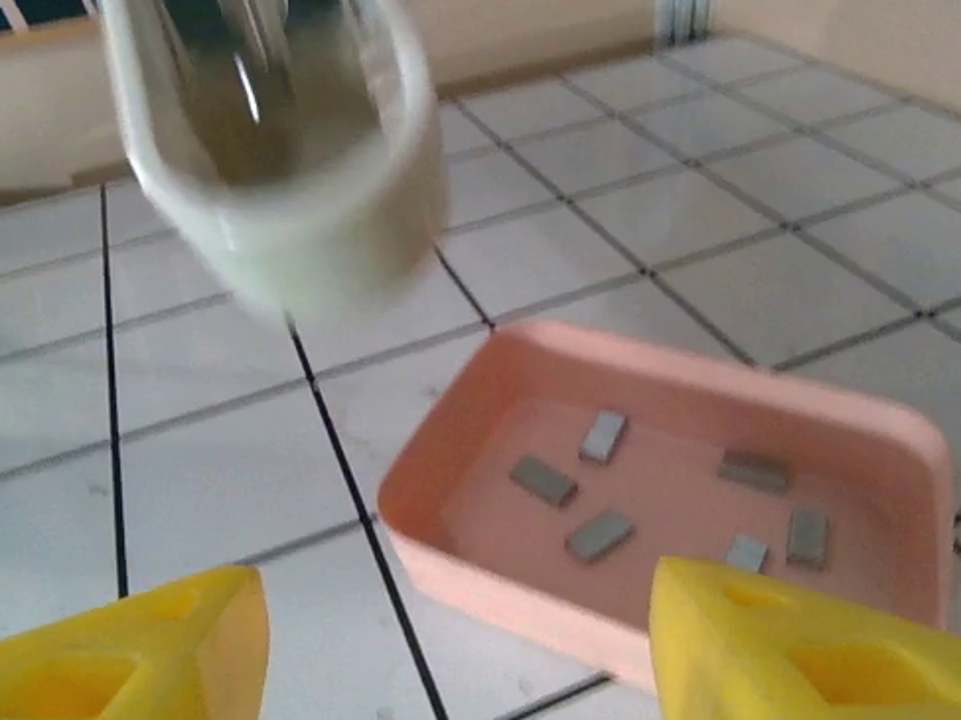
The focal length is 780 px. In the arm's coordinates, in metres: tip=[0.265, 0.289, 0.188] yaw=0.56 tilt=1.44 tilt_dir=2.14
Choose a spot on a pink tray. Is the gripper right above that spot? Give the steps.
Pink tray: at (498, 594)
Where the gripper would land: below the picture
Gap right in the picture ≈ 0.007 m
Gap up in the picture ≈ 0.105 m
Picture right, in the arm's axes = (cos(yaw), sin(yaw)) = (cos(0.56), sin(0.56)) = (0.847, 0.531)
Picture up, in the arm's axes = (-sin(yaw), cos(yaw)) = (-0.531, 0.847)
Move = gap right · picture right + gap up · picture up = 0.007 · (0.847, 0.531) + 0.105 · (-0.531, 0.847) = (-0.050, 0.093) m
Goal = tip + move = (0.265, 0.289) + (-0.050, 0.093) = (0.215, 0.382) m
Length of the move = √((-0.050)² + 0.093²) = 0.106 m
Lined up (within 0.02 m)? 0.106 ≥ 0.02, so no
